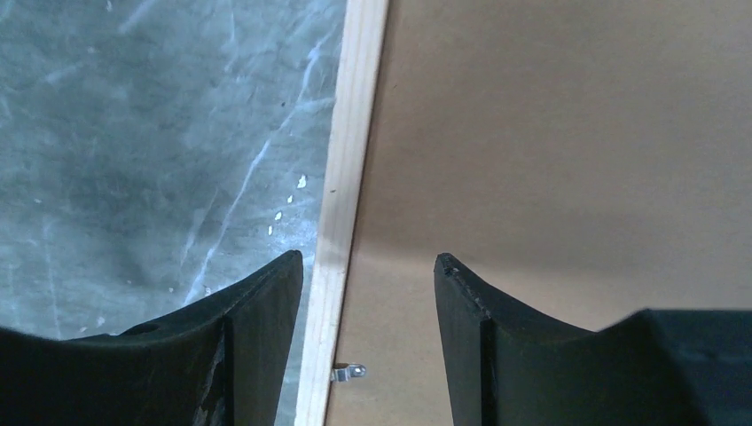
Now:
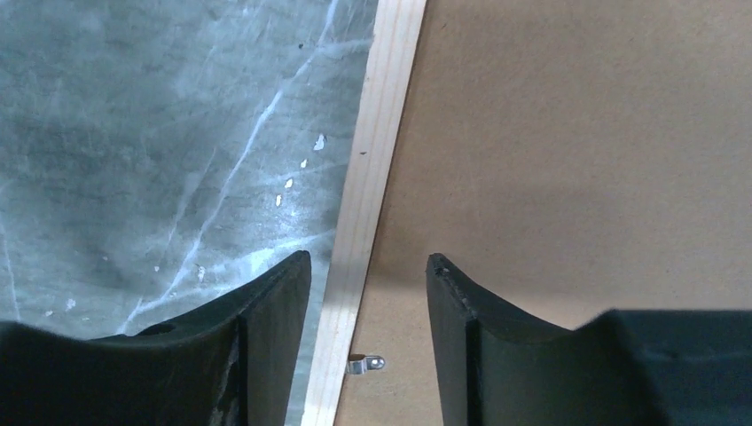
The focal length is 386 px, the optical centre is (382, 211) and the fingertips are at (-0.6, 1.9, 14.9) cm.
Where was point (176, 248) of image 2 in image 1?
[186, 272]
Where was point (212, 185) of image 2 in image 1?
[215, 219]
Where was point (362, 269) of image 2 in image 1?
[339, 287]
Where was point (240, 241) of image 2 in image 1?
[239, 265]
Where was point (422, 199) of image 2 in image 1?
[388, 226]
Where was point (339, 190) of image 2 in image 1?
[319, 220]
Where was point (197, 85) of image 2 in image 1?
[201, 138]
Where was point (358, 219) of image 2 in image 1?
[333, 244]
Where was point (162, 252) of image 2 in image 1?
[175, 275]
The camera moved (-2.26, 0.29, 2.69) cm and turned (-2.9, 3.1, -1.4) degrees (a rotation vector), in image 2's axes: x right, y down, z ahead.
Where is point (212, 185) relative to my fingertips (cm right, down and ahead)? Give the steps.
Match in image 1: (215, 219)
Lens distortion: small
Corrected for the turn = (215, 219) rotated by (2.9, -3.1, 1.4) degrees = (190, 195)
Disparity in x = 190 - 212 = -22 px
Pixels from centre = 190 - 382 = -192 px
Depth = (focal length * move right - pixels from centre * move ahead) / disparity = (386 * (-2.26) - (-192) * 2.69) / (-22) = (-872.36 - (-516.48)) / (-22) = -355.88 / (-22) = 16.2 cm
Right of the camera = (x - centre x) * depth / focal length = (212 - 382) * 16.2 / 386 = -7.1 cm
Down from the camera = (y - centre y) * depth / focal length = (185 - 211) * 16.2 / 386 = -1.1 cm
Offset = (right, down, depth) - fingertips = (-7.1, -1.1, 16.2) - (-0.6, 1.9, 14.9) = (-6.5, -3.0, 1.3) cm
Between the fingers? no
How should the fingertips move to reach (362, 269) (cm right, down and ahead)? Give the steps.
Match in image 1: (339, 287)
Lens distortion: small
Corrected for the turn = (339, 287) rotated by (2.9, -3.1, 1.4) degrees = (317, 266)
Disparity in x = 317 - 362 = -45 px
Pixels from centre = 317 - 382 = -65 px
Depth = (focal length * move right - pixels from centre * move ahead) / disparity = (386 * (-2.26) - (-65) * 2.69) / (-45) = (-872.36 - (-174.85)) / (-45) = -697.51 / (-45) = 15.5 cm
Right of the camera = (x - centre x) * depth / focal length = (362 - 382) * 15.5 / 386 = -0.8 cm
Down from the camera = (y - centre y) * depth / focal length = (269 - 211) * 15.5 / 386 = 2.3 cm
Offset = (right, down, depth) - fingertips = (-0.8, 2.3, 15.5) - (-0.6, 1.9, 14.9) = (-0.2, 0.4, 0.6) cm
Between the fingers? yes
